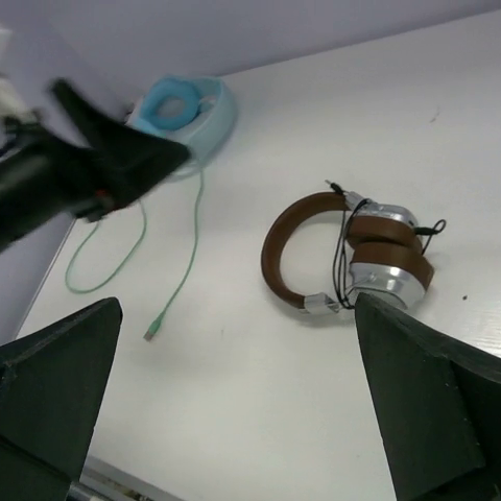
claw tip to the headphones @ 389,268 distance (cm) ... 26.7
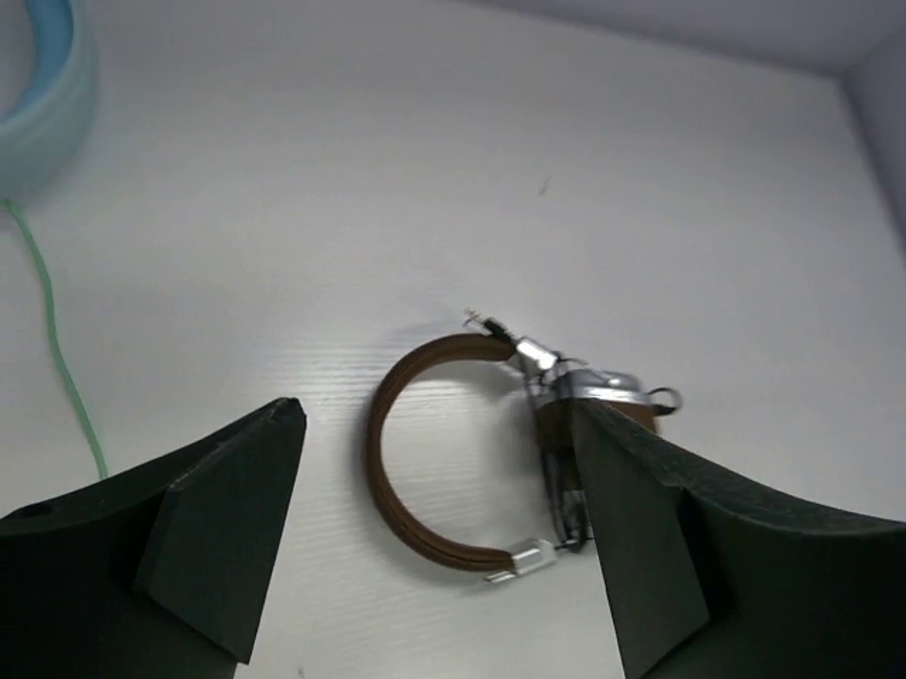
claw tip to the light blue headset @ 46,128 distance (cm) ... 28.9
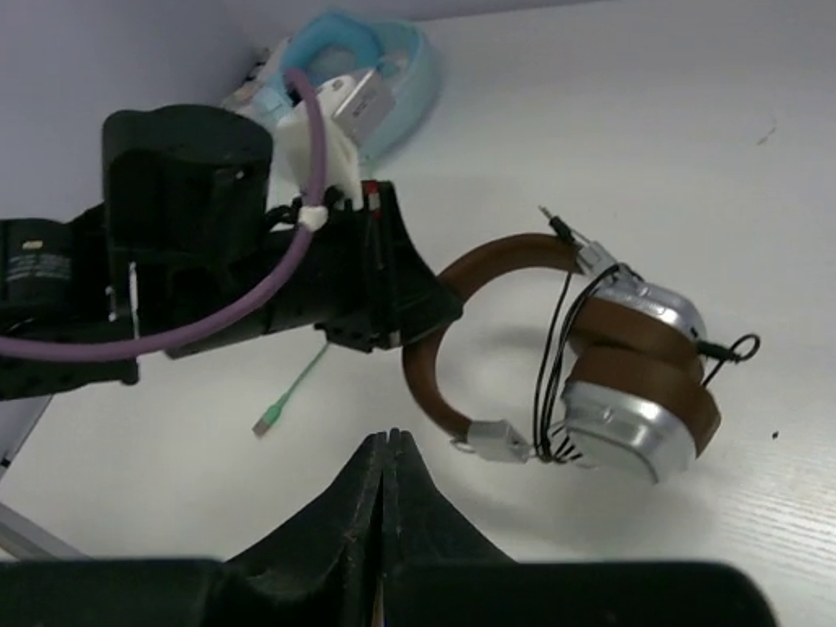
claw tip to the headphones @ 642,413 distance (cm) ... 19.7
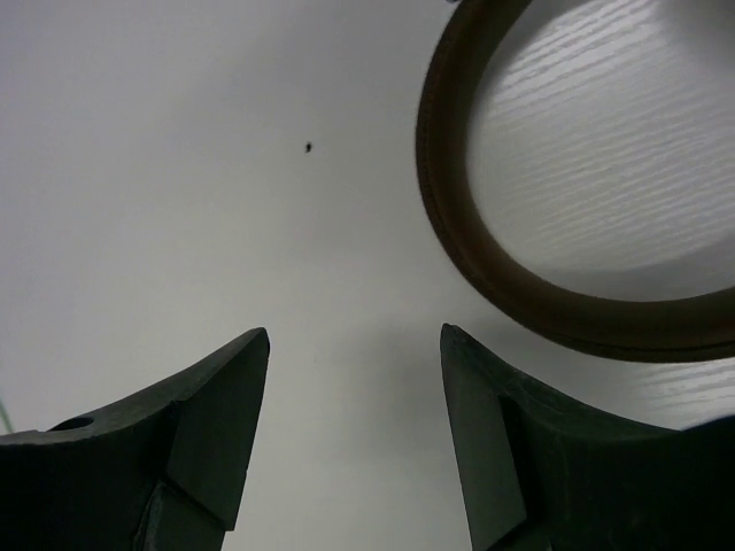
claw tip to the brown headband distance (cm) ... 11.4
